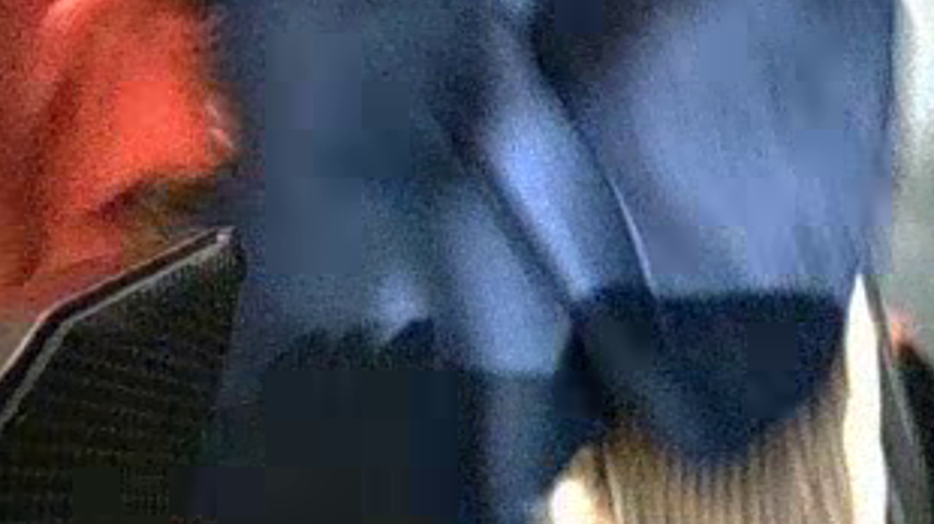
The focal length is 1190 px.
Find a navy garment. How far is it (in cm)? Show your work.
Pixel: (561, 188)
Endpoints: (235, 97), (889, 41)
Size in pixels = √((889 - 235)² + (97 - 41)²) = 656 px
Physical size ≈ 11.3 cm
Depth = focal length · physical size / size in pixels = 1190 · 11.3 / 656 = 20.5 cm
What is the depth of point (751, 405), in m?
0.20
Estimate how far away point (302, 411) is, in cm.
20.2
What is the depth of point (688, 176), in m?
0.20
